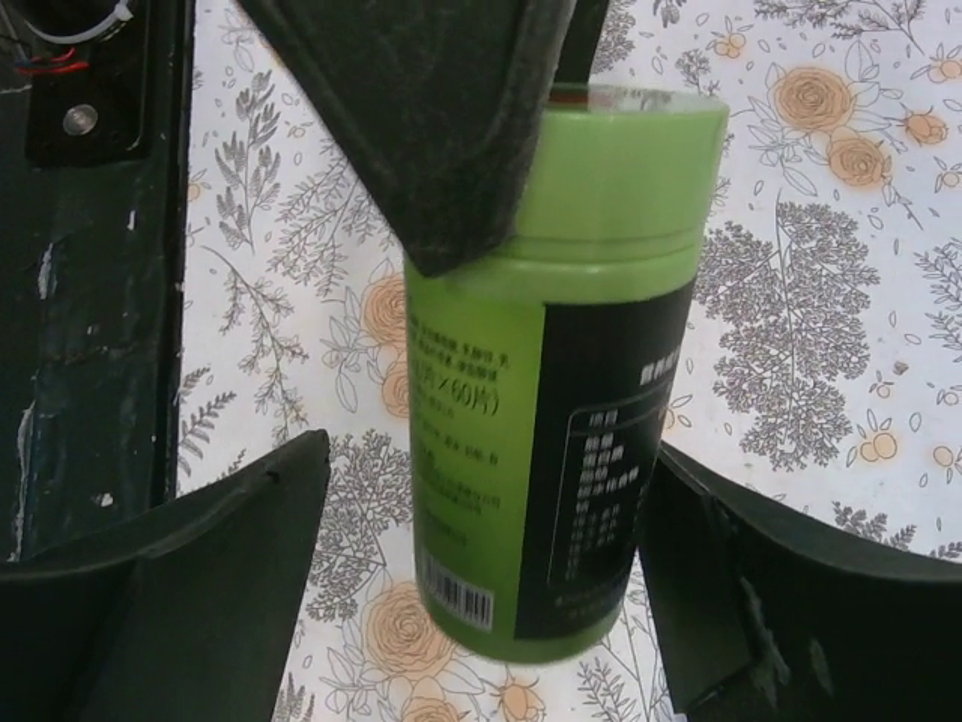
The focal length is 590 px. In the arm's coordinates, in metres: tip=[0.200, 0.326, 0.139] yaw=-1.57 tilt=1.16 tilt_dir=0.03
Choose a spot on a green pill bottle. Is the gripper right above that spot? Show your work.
Green pill bottle: at (543, 346)
Where the gripper would land: (476, 443)
Gap right in the picture ≈ 0.015 m
Gap up in the picture ≈ 0.003 m
Picture right, in the arm's axes = (cos(yaw), sin(yaw)) = (cos(-1.57), sin(-1.57)) = (0.001, -1.000)
Picture up, in the arm's axes = (-sin(yaw), cos(yaw)) = (1.000, 0.001)
Move = gap right × picture right + gap up × picture up = 0.015 × (0.001, -1.000) + 0.003 × (1.000, 0.001) = (0.003, -0.015) m
Target = tip + move = (0.200, 0.326) + (0.003, -0.015) = (0.203, 0.311) m
Distance to move = √(0.003² + (-0.015)²) = 0.015 m
Lined up (within 0.02 m)? 0.015 < 0.02, so yes
